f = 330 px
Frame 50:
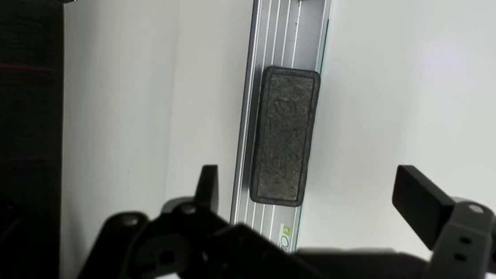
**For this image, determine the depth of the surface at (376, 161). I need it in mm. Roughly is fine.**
It's about 314 millimeters away.

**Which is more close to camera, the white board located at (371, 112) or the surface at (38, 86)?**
The white board located at (371, 112), by the look of it.

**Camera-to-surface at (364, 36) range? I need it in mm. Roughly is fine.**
The camera is 316 millimeters from the surface at (364, 36).

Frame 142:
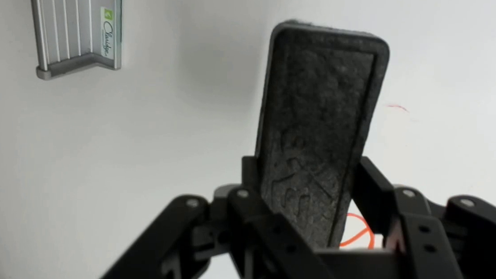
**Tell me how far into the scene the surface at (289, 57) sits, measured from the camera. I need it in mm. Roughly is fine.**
The surface at (289, 57) sits about 146 millimeters away.

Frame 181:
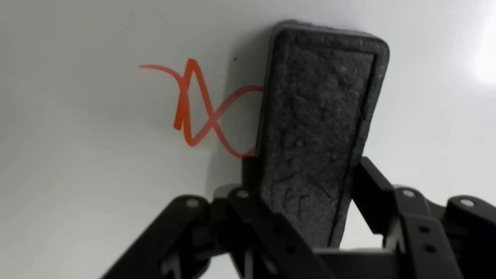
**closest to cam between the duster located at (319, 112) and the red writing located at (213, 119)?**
That would be the duster.

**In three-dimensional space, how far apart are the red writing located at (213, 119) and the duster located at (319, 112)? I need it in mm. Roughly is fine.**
~74 millimeters

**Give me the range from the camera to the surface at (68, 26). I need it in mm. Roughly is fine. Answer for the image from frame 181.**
Roughly 178 millimeters from the viewpoint.

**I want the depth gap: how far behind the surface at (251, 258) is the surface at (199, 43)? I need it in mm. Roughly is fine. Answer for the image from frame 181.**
My estimate is 82 millimeters.

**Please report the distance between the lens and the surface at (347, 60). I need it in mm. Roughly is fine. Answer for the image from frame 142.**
147 millimeters.

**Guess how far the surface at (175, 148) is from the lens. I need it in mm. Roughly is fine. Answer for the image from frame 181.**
Depth: 211 millimeters.

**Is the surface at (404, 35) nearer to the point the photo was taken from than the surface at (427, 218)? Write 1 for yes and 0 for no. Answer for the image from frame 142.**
0

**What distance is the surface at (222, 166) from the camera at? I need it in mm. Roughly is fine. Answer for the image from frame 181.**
Somewhere near 217 millimeters.

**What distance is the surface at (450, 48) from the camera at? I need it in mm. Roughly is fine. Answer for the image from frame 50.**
It's about 266 millimeters away.

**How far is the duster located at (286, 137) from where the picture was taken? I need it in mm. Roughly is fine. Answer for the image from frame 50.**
Maybe 316 millimeters.

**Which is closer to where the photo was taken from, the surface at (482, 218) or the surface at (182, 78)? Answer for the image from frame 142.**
the surface at (482, 218)

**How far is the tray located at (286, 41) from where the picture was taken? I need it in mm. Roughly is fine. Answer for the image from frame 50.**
The tray located at (286, 41) sits about 336 millimeters away.

